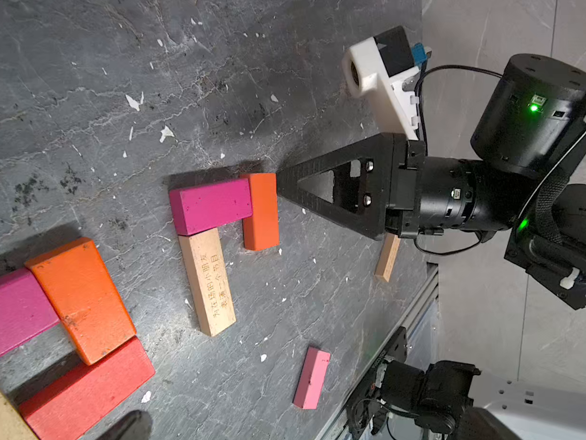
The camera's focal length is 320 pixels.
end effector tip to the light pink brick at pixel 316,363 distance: 27 centimetres
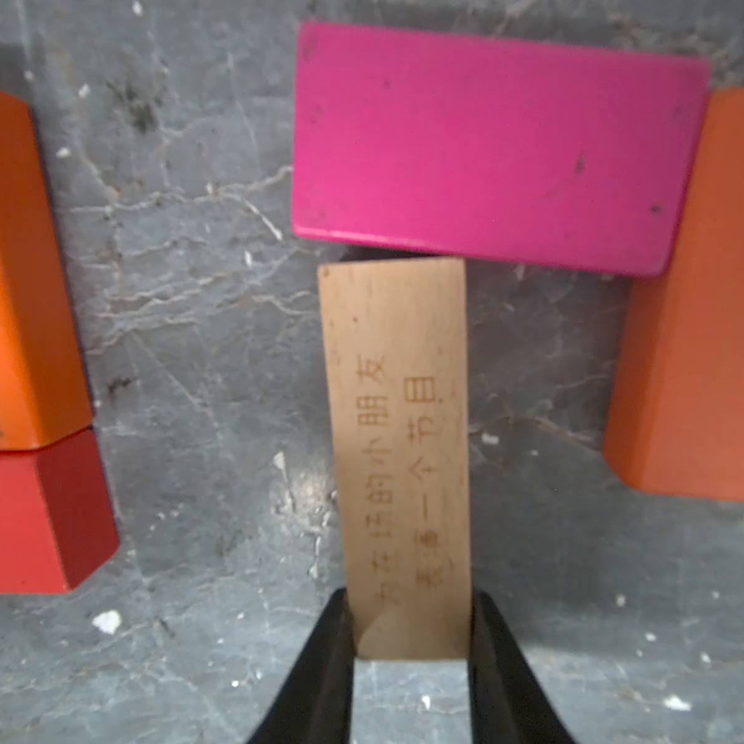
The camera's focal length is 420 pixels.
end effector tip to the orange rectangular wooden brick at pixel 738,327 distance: 8 centimetres
